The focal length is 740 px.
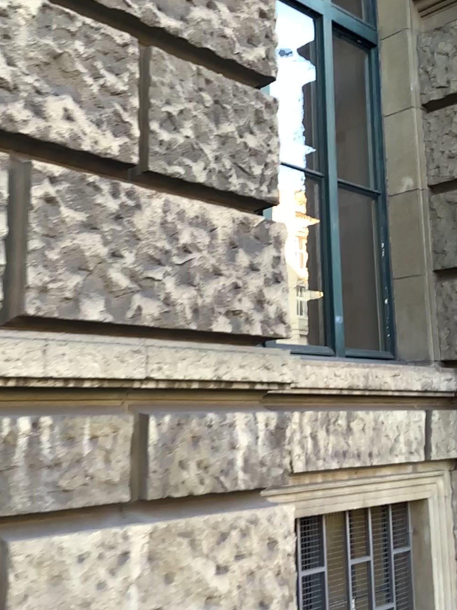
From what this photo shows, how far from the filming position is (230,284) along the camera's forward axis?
2582 mm

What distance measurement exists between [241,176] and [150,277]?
23.3 inches

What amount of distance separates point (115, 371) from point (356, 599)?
2109 millimetres

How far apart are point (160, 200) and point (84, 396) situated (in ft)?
2.21

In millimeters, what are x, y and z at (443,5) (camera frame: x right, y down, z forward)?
(1295, -1796, 4334)

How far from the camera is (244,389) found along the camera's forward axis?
8.94ft

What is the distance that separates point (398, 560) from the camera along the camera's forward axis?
3929mm

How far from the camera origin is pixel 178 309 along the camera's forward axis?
94.6 inches

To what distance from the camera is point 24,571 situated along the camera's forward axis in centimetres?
196

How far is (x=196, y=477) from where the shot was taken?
2.40m

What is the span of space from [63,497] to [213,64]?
157cm

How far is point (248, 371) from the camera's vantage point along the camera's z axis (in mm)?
2597

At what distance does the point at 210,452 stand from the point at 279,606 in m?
0.58

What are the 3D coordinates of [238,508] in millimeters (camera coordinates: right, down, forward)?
(31, 679, 2558)

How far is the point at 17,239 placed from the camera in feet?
6.67

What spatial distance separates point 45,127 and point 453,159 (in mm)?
2813

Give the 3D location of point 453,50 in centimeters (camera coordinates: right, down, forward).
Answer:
(133, -150, 428)

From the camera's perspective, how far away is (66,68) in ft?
7.18
